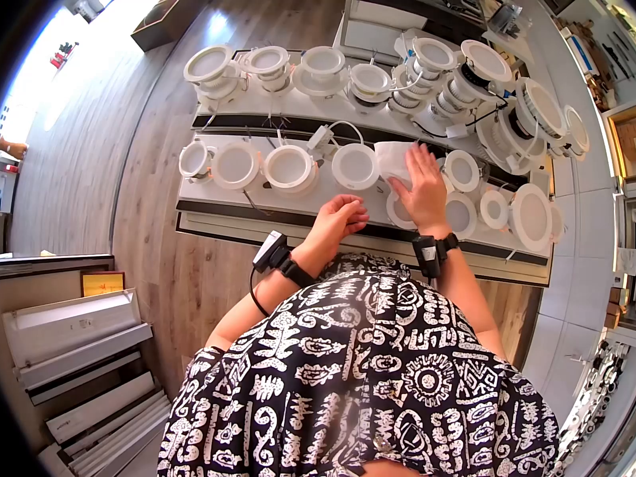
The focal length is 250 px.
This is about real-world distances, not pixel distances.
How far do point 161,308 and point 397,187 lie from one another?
5.010 ft

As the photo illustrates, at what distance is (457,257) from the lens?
1.182 ft

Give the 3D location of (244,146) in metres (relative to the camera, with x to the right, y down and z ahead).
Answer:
(-0.136, -0.168, 0.411)

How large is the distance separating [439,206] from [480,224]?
181 millimetres

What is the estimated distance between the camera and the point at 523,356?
4.307 feet

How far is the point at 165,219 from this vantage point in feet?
4.42

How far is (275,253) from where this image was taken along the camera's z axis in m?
0.37

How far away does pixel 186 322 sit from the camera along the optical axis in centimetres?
130.9

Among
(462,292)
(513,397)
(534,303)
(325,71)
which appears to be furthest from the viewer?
(534,303)

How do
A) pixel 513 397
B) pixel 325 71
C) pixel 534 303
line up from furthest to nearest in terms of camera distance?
1. pixel 534 303
2. pixel 325 71
3. pixel 513 397

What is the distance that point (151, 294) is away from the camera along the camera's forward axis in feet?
4.18

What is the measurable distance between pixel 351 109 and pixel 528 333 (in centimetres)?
210.9

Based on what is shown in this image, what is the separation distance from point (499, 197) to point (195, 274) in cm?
148.3

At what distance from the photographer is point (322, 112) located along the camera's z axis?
52.9 cm

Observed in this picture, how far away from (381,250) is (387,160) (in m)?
0.41

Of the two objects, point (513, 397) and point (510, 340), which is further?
point (510, 340)

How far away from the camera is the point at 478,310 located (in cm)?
31.4

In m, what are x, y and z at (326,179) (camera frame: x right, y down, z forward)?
(0.017, -0.124, 0.503)

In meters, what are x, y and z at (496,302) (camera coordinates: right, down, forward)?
(1.258, 0.451, 1.355)

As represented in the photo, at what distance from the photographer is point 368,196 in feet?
1.72

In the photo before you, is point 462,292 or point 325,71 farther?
point 325,71

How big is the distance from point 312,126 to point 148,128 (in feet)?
4.49
